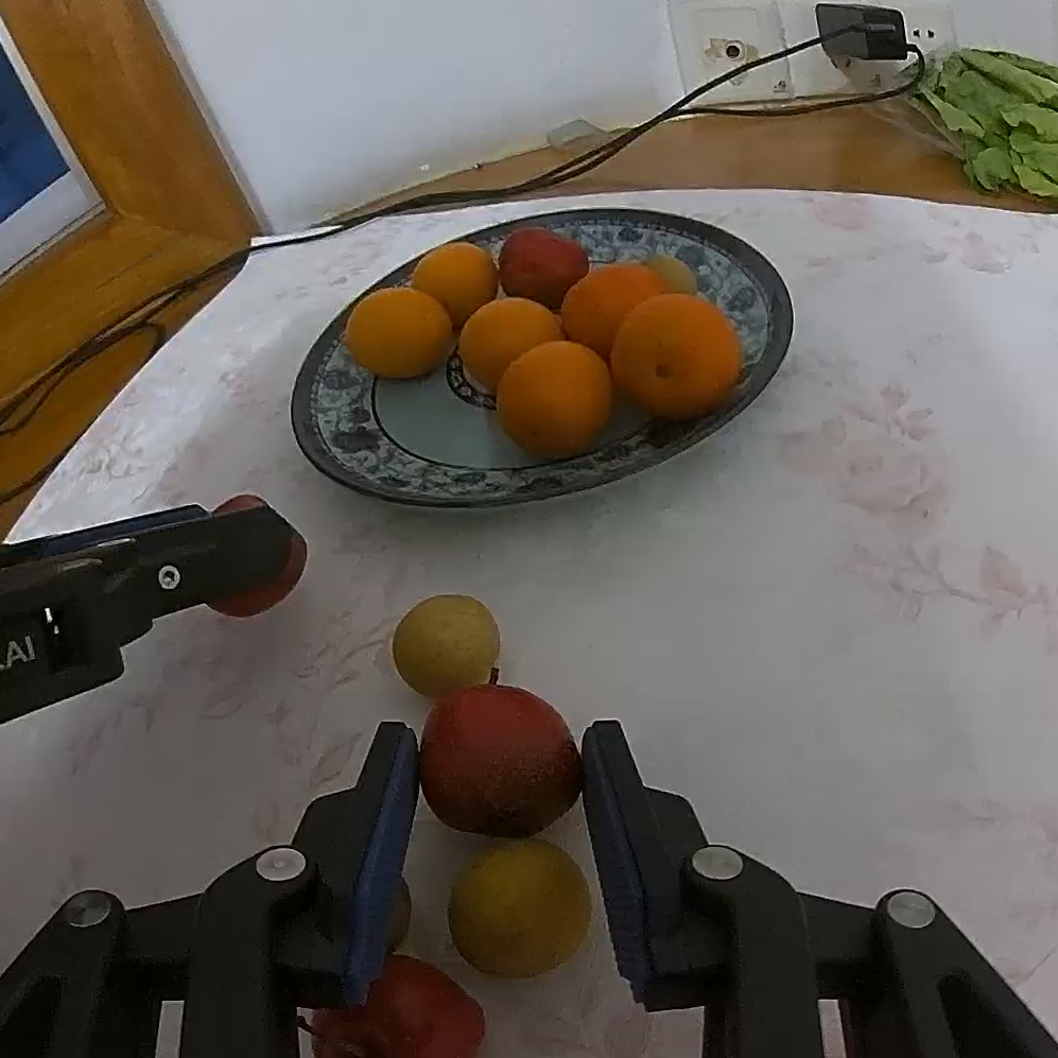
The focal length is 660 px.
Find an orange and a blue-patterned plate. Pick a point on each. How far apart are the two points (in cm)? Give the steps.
Orange: at (557, 388), depth ≈ 16.8 cm
Blue-patterned plate: at (422, 441), depth ≈ 20.5 cm
Difference across the image ≈ 4.1 cm
Depth difference = 20.5 - 16.8 = 3.7 cm
Straight-line distance = sqrt(difference across the image^2 + depth difference^2) = sqrt(4.1^2 + 3.7^2) = 5.5 cm
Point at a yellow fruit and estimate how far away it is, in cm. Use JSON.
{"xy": [522, 897], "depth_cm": 10.3}
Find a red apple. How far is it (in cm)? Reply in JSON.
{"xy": [404, 1050], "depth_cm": 8.6}
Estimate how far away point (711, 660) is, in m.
0.14
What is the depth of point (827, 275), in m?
0.22
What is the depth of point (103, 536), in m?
0.14
